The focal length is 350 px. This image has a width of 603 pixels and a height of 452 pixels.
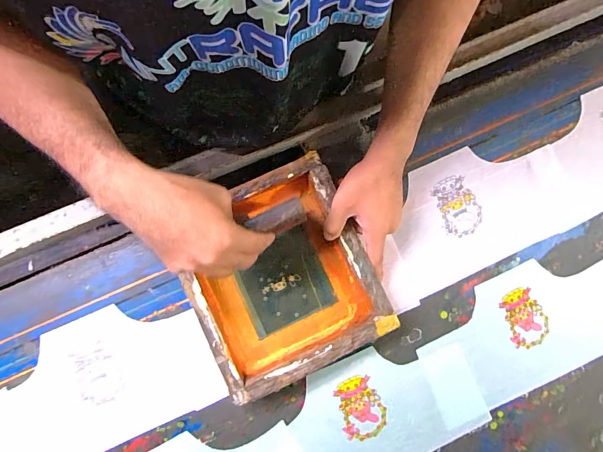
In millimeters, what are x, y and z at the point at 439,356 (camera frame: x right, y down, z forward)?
(191, 181, 487)

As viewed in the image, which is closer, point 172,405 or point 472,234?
point 172,405

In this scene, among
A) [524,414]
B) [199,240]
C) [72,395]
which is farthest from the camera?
[524,414]

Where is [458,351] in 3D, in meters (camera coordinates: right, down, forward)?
(0.217, 0.174, 0.489)

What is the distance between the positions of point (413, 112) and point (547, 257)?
1.008 feet

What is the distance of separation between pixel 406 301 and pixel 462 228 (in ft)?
0.424

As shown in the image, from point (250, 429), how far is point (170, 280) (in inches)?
8.69

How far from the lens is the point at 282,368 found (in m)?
0.425

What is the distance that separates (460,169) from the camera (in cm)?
49.8

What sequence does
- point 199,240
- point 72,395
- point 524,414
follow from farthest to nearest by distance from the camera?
point 524,414
point 72,395
point 199,240

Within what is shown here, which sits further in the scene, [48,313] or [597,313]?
[597,313]

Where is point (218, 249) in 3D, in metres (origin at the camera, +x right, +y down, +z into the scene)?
(-0.076, 0.022, 0.323)

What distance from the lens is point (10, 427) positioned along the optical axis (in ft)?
1.415

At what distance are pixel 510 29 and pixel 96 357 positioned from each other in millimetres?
713

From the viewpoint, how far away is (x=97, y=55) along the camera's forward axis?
1.019ft

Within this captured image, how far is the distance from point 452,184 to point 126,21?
16.82 inches

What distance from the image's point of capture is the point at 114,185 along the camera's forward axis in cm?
30.1

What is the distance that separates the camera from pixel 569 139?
0.511 m

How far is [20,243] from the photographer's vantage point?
0.443m

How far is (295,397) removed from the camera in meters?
0.468

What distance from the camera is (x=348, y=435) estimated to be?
0.471 meters

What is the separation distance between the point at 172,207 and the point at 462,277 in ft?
1.300

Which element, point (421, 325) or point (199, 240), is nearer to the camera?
point (199, 240)
